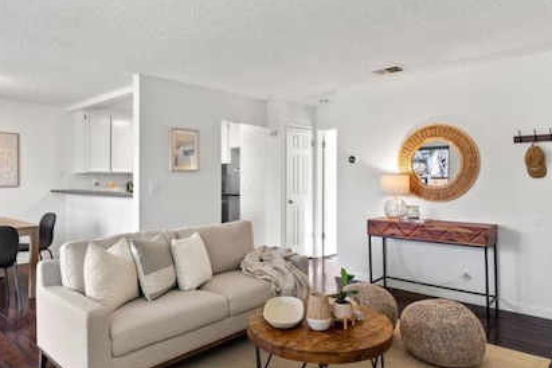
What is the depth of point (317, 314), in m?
2.148
